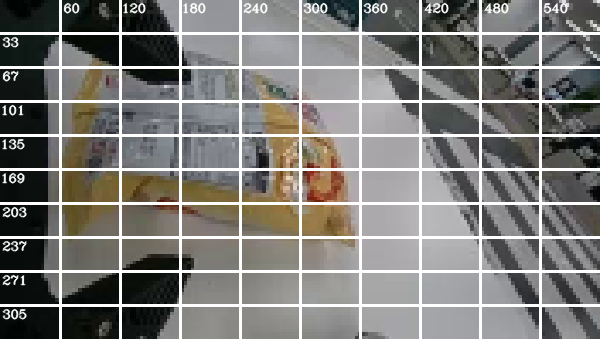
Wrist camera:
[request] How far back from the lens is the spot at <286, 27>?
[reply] Close to 22.0 inches.
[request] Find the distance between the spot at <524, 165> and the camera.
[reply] The camera is 194.5 inches from the spot at <524, 165>.
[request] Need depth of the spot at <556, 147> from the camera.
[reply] Maybe 226.0 inches.
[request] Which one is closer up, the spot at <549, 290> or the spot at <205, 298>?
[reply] The spot at <205, 298> is closer.
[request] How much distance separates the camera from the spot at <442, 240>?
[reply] About 17.5 inches.
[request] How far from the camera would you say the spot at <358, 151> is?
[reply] It's roughly 17.8 inches from the lens.
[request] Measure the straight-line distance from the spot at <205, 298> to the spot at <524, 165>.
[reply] I get 234.6 inches.
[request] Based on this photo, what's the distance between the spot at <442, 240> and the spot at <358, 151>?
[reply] approx 7.0 inches
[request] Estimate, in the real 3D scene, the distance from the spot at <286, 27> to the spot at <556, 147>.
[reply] Around 277.6 inches, point to point.
